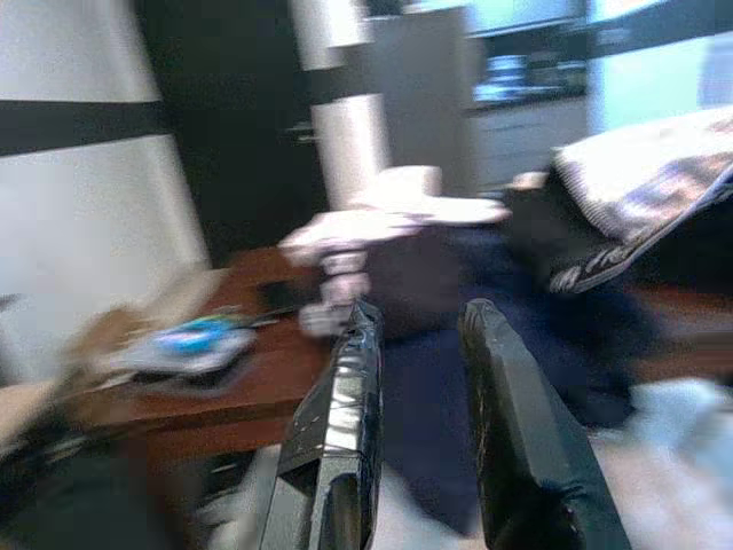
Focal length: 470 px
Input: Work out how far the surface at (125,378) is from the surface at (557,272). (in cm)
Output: 48.4 cm.
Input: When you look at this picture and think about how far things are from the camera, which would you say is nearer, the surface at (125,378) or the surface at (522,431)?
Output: The surface at (522,431).
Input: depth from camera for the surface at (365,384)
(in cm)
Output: 7.5 cm.
